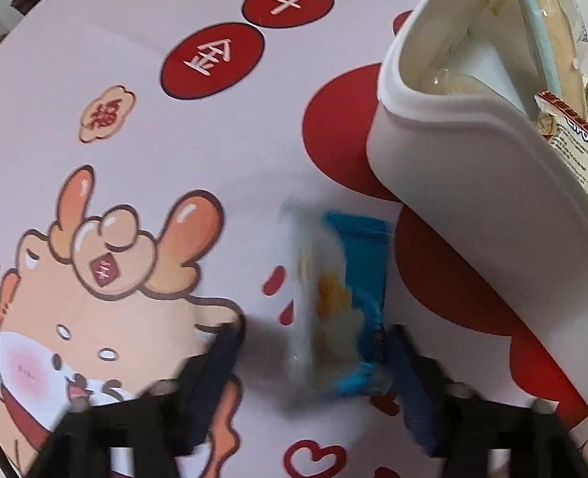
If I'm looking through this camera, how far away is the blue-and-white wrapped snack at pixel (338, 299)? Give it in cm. Approx. 11.0 cm
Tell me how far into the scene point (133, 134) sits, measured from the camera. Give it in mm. Approx. 134 mm
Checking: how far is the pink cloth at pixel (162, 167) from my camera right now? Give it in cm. Approx. 13.2 cm
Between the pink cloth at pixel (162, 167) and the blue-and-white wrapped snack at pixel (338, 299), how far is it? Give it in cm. Approx. 10.1 cm
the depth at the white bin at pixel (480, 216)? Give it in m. Approx. 0.087 m
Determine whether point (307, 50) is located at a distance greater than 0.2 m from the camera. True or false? False
